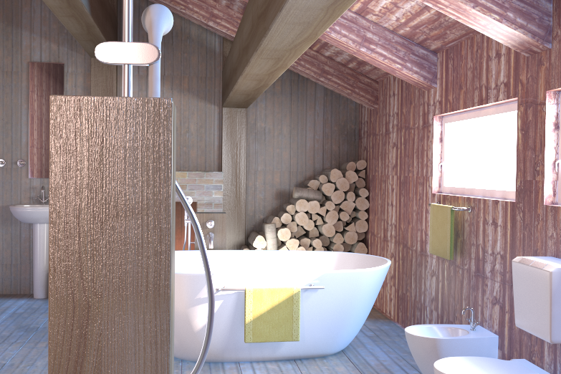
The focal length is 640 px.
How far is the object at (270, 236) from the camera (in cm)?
646.1
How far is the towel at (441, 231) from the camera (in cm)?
439.7
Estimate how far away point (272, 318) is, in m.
4.14
